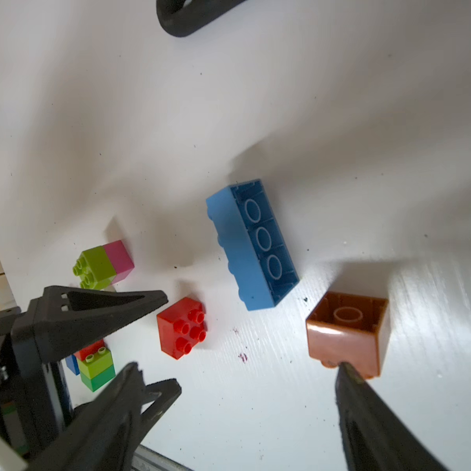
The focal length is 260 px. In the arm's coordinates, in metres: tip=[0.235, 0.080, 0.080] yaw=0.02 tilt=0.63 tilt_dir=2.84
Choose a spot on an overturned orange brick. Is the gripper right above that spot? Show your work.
Overturned orange brick: pixel (346, 330)
Going straight down, the gripper lands at: (308, 295)
Error right in the picture ≈ 0.027 m
Error up in the picture ≈ 0.005 m (measured parallel to the ground, though from here the point appears below the landing spot)
Picture right, in the arm's axes = (cos(yaw), sin(yaw)) = (cos(0.02), sin(0.02)) = (1.000, 0.020)
Picture up, in the arm's axes = (-sin(yaw), cos(yaw)) = (-0.020, 1.000)
Move = error right · picture right + error up · picture up = 0.027 · (1.000, 0.020) + 0.005 · (-0.020, 1.000) = (0.027, 0.006) m
New position = tip + move = (0.235, 0.080) + (0.027, 0.006) = (0.262, 0.086) m
Length of the move = √(0.027² + 0.006²) = 0.028 m
Lined up (within 0.02 m)? 0.028 ≥ 0.02, so no
